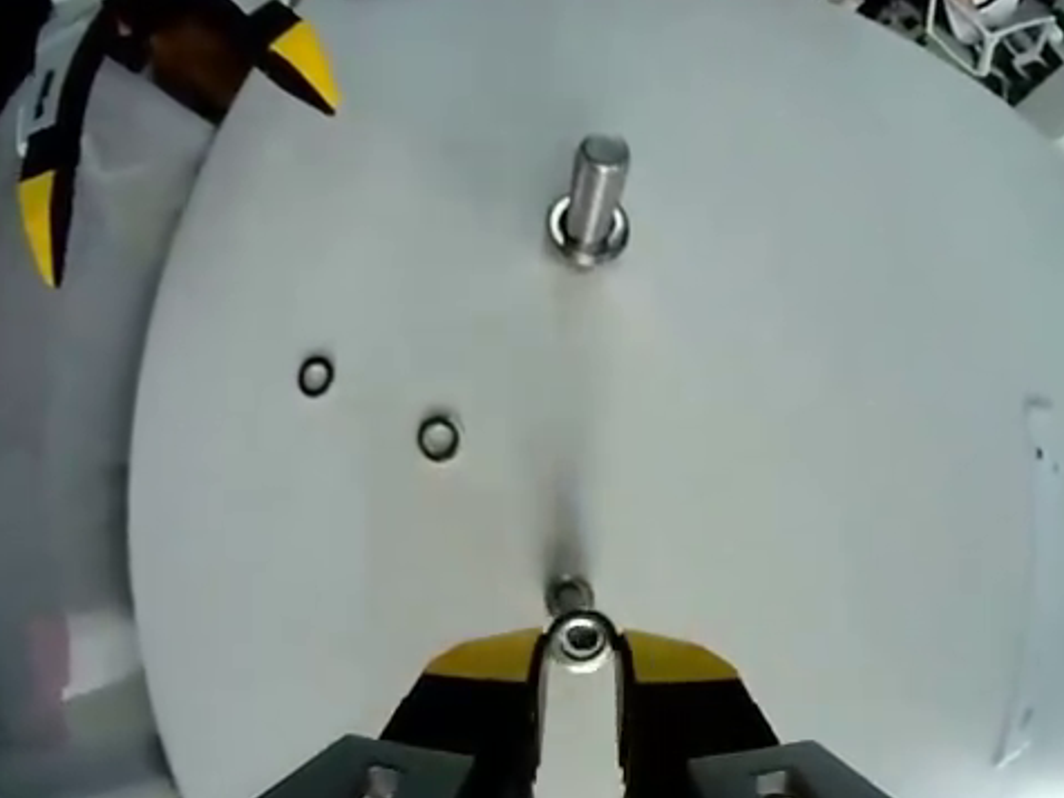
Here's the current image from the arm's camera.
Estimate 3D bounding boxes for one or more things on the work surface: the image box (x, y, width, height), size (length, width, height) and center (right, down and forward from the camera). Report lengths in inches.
1. silver metal cylinder: [563, 134, 67, 121]; [0.8, 0.7, 2.6]; [0.9, -3.0, 7.0] in

